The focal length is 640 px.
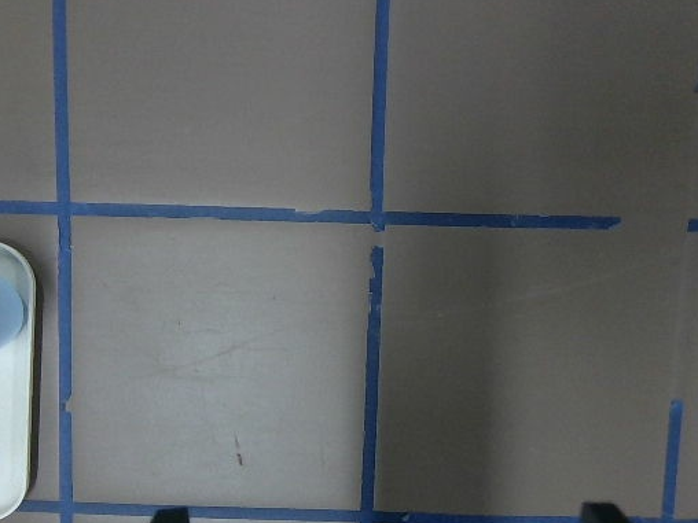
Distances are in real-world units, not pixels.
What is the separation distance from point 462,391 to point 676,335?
17.1 cm

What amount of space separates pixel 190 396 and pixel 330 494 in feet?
0.447

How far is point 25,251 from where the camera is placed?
0.483 metres

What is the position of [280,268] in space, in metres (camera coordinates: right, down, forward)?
(-0.052, 0.005, 0.488)

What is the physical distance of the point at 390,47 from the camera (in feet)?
1.574

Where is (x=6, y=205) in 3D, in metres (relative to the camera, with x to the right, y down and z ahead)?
(-0.261, -0.043, 0.480)

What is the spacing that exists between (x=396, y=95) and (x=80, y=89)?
0.773 ft

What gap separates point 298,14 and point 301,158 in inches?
4.11

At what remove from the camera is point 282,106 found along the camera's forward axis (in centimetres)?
48.1

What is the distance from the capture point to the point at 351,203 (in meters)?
0.486

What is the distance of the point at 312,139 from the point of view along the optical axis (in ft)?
1.584

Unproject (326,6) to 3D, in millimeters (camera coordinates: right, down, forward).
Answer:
(-17, -187, 477)

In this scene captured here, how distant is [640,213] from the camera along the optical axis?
49.2 cm

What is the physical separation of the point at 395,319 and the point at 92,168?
0.257m

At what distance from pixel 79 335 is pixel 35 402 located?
0.213ft

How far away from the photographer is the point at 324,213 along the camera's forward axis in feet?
1.596

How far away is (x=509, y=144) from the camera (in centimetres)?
48.6

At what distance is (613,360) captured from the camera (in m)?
0.498
